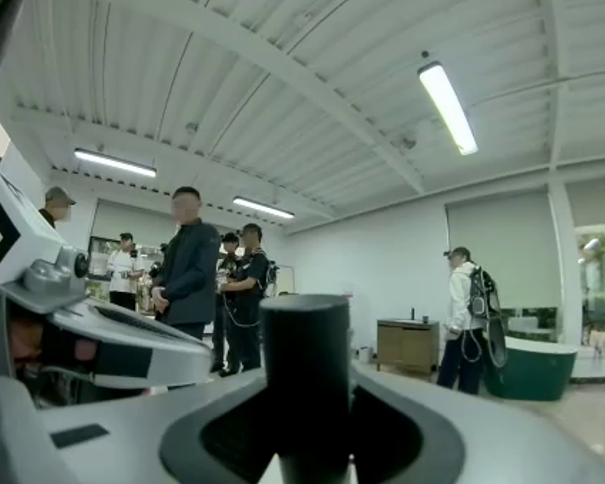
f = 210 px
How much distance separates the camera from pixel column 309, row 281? About 484.2cm from the camera.
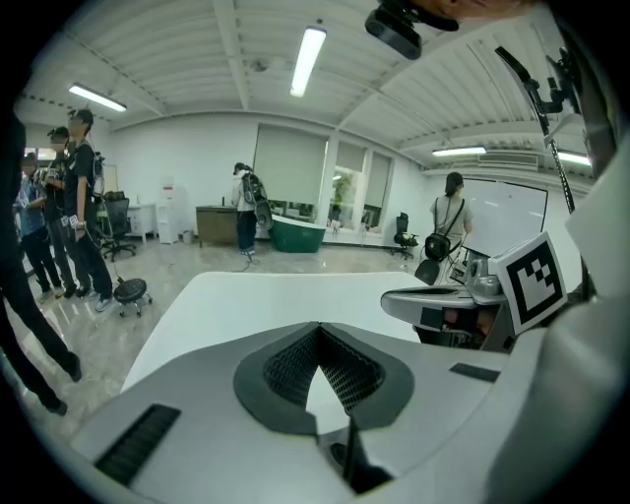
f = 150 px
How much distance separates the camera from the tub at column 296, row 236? About 272.2cm from the camera.
